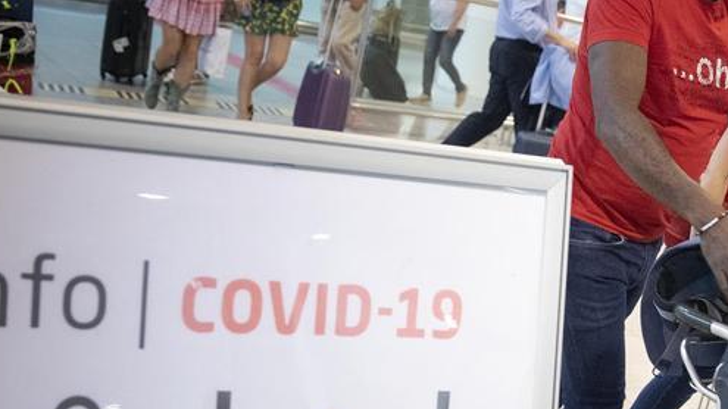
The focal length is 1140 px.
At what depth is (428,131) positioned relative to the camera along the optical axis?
9742 mm

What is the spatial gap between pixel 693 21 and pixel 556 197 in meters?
0.96

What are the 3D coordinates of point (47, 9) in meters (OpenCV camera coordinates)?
(-3.07, -1.89, 11.98)

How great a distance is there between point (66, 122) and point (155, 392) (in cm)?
32

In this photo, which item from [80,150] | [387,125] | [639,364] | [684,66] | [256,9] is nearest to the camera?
[80,150]

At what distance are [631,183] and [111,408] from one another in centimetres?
140

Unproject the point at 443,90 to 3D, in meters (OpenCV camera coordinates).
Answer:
(0.67, -0.94, 9.62)

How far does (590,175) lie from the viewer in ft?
8.08

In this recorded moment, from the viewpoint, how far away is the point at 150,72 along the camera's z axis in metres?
8.68

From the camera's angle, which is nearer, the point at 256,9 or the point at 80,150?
the point at 80,150

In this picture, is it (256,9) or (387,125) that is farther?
(387,125)

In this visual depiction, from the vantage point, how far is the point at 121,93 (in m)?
8.44

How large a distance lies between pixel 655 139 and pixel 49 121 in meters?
1.29

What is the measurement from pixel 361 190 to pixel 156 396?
35cm

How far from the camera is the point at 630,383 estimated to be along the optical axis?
468cm

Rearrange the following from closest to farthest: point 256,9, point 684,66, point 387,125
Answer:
1. point 684,66
2. point 256,9
3. point 387,125

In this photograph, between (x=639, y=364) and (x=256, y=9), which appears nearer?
(x=639, y=364)

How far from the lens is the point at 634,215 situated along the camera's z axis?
8.08ft

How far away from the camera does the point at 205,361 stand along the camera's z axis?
137 centimetres

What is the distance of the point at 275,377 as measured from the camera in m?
1.40

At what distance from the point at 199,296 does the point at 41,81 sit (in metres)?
7.11

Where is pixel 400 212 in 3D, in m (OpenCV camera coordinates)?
(0.05, 0.01, 1.47)

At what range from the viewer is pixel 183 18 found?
25.1ft
